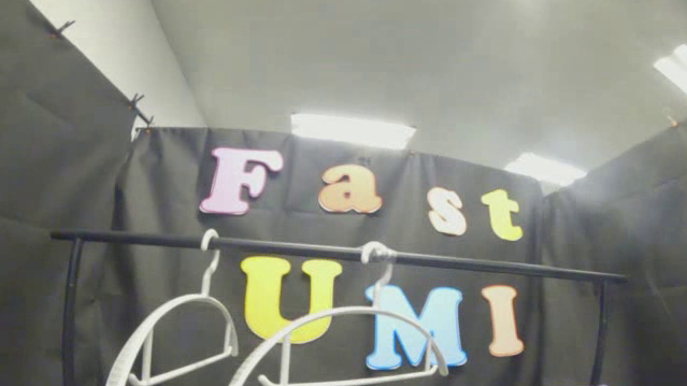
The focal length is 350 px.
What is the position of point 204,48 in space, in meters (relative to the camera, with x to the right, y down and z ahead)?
(-1.039, -1.385, 2.387)

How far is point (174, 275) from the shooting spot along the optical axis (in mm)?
1007

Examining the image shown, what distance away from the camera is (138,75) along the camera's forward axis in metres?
1.811

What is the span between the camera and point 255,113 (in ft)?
10.461

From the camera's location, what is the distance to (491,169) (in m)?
1.354

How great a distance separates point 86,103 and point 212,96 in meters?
2.091

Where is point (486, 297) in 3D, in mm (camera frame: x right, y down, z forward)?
(481, 364, 1017)

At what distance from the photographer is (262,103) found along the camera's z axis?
10.032 feet

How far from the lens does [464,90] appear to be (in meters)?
2.546

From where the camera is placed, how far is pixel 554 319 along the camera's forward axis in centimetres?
95.8

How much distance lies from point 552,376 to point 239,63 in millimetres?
2992

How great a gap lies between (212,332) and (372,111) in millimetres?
2546

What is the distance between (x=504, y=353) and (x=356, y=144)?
1.045m

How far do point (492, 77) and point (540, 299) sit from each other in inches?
78.73

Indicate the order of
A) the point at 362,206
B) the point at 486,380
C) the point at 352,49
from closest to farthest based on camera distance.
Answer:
the point at 486,380 < the point at 362,206 < the point at 352,49

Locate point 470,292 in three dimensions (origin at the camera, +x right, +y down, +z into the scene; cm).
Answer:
(42.1, 34.9, 102.3)

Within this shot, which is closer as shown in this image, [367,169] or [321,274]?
[321,274]

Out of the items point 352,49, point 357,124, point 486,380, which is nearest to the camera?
point 486,380

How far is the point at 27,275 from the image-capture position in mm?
642

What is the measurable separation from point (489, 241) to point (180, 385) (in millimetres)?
1146

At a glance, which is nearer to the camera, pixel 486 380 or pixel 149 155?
pixel 486 380

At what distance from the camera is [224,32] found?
7.350ft

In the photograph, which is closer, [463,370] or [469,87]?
[463,370]
